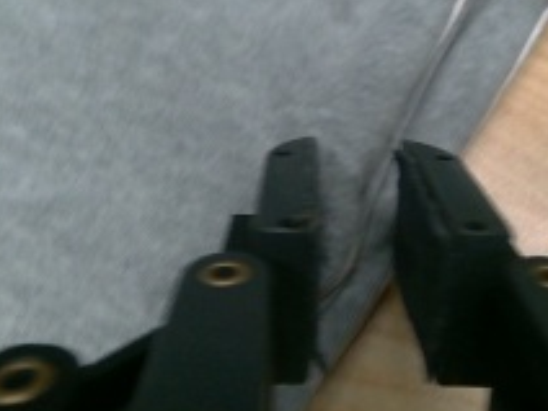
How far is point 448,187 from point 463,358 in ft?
0.080

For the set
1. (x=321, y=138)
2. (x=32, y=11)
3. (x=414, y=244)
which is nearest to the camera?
(x=414, y=244)

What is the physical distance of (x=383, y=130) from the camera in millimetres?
102

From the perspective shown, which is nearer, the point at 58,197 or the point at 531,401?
the point at 531,401

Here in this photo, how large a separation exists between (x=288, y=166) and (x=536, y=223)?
60 mm

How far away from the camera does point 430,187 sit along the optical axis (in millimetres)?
83

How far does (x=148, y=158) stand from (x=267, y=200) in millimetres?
36

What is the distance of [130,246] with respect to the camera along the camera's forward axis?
101 mm

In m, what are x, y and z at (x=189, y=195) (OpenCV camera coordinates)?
(-0.015, -0.002, 0.104)

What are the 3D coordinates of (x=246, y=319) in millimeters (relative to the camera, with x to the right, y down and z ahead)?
(-3, 13, 64)

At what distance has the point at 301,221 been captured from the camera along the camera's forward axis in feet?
0.253

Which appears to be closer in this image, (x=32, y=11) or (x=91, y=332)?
(x=91, y=332)

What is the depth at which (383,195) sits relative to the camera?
0.328ft

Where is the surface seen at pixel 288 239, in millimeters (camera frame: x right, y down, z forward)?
(2, 4, 75)

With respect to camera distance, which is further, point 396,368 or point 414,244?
point 396,368

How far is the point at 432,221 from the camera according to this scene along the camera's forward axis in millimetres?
76

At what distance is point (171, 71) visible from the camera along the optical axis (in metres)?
0.119

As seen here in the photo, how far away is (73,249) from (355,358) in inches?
2.18

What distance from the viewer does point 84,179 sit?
0.352 ft

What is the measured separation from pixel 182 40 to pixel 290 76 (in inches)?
1.05

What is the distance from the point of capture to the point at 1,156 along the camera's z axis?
0.111 metres

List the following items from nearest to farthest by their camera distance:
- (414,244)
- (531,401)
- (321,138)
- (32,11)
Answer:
1. (531,401)
2. (414,244)
3. (321,138)
4. (32,11)

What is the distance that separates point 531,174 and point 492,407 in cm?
6.1
